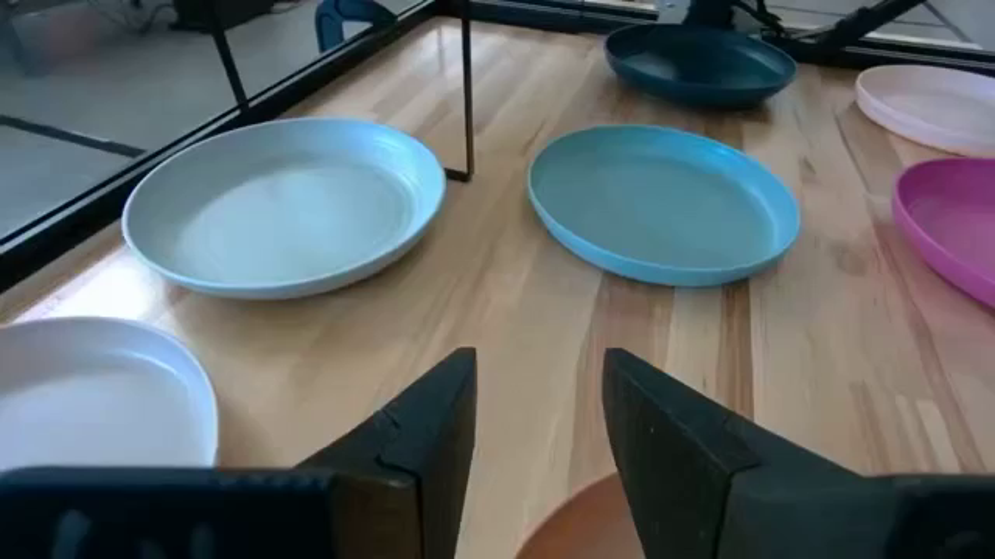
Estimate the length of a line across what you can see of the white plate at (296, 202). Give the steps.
Actual span ≈ 18.6 cm
Edge pixels: (124, 221), (442, 196)
Apparent span = √((442 - 124)² + (221 - 196)²) = 319 px
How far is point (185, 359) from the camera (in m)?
0.228
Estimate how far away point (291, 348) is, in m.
0.261
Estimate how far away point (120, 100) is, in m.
2.370
